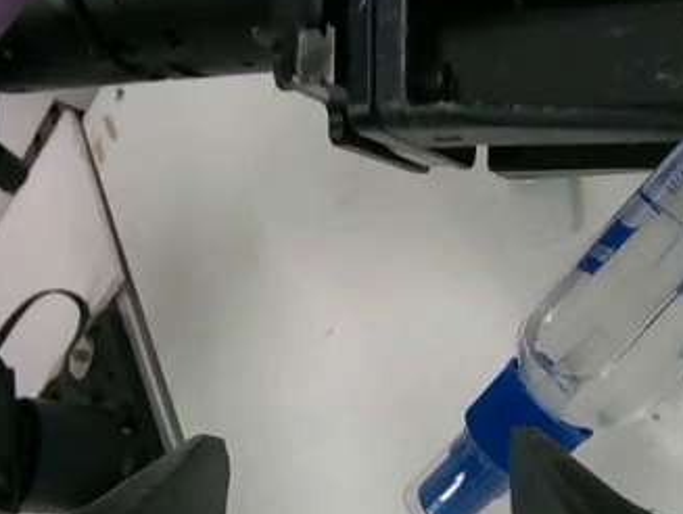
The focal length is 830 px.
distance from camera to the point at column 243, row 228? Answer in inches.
17.7
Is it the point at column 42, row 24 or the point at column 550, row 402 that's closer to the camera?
point at column 550, row 402
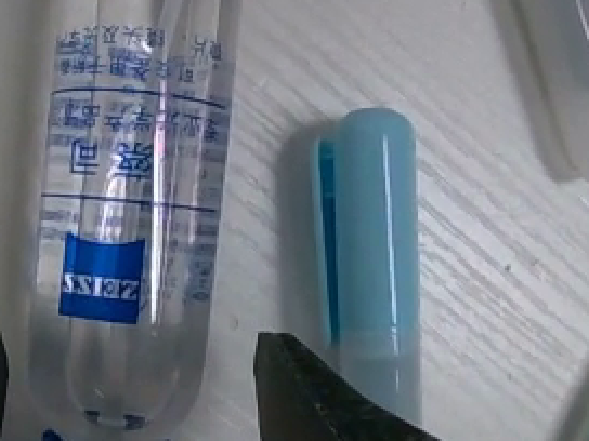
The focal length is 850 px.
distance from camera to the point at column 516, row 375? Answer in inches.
7.3
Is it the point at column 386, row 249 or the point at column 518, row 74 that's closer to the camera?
point at column 386, row 249
